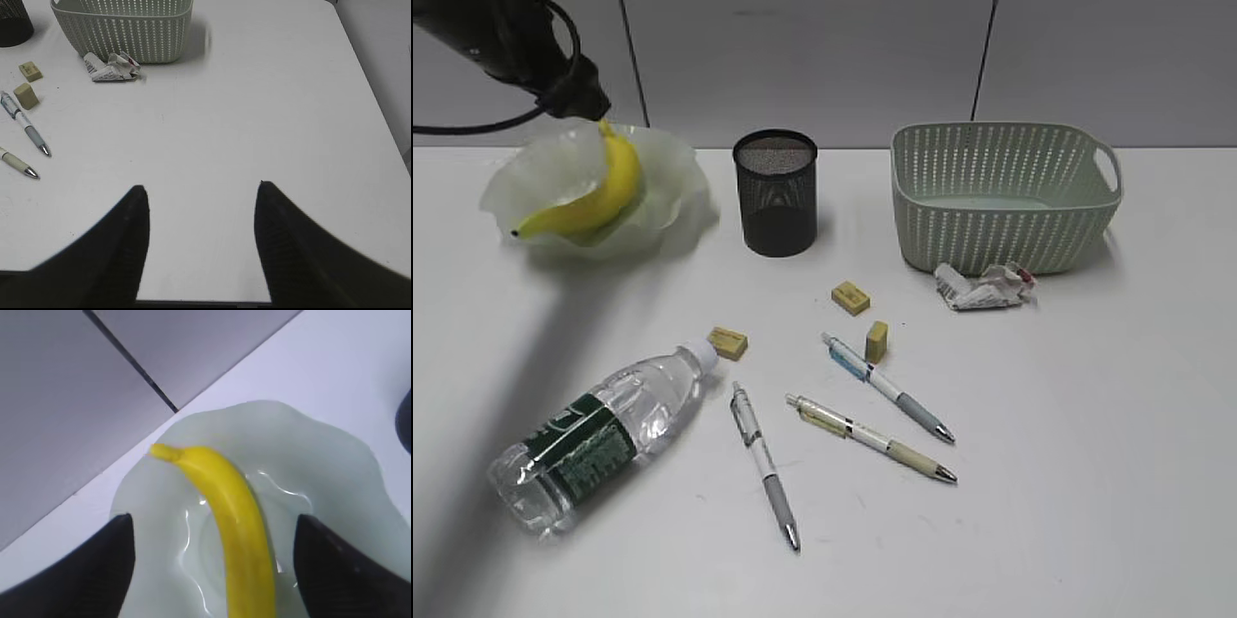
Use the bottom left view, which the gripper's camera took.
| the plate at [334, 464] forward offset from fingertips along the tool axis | 10.8 cm. |
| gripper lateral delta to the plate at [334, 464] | Right: 8.9 cm. |
